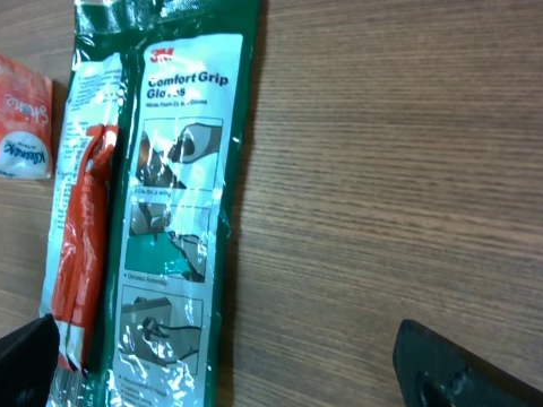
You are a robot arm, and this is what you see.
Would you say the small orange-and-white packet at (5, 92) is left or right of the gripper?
left

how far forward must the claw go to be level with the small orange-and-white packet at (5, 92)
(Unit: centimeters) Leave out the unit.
16.6

